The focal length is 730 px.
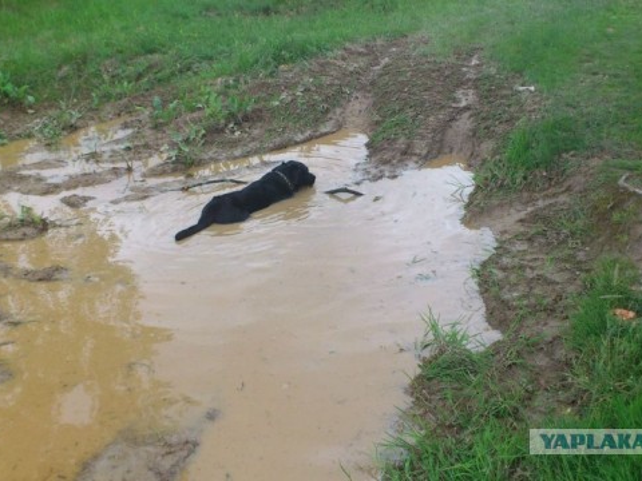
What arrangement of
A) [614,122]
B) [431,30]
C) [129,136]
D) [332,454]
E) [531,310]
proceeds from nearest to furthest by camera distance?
[332,454] < [531,310] < [614,122] < [129,136] < [431,30]

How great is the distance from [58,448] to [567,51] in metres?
7.57

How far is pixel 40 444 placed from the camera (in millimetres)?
3572

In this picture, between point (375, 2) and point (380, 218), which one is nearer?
point (380, 218)

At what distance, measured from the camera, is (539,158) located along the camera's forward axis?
236 inches

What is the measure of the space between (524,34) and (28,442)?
8.34 m

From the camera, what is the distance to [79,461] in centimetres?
345

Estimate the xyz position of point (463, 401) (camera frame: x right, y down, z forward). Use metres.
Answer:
(0.72, 0.81, 3.68)

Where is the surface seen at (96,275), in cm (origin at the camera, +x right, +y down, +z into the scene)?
(-158, 25, 519)

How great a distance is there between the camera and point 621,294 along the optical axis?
162 inches

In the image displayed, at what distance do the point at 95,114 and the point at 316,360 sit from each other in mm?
6016

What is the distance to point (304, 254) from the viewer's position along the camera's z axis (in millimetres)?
5400

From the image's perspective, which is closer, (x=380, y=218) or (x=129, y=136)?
(x=380, y=218)

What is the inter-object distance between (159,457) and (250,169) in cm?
420

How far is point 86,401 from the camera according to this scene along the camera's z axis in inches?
152

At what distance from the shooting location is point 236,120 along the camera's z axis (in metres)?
8.25

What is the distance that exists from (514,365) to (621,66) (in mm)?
5378

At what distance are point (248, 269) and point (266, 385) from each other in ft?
4.67

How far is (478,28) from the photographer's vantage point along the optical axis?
10.9 metres

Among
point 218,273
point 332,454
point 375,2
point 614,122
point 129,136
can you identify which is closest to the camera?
point 332,454

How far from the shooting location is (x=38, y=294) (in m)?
4.97

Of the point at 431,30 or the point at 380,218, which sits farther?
the point at 431,30

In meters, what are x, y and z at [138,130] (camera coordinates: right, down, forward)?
(-2.07, -1.25, 8.30)
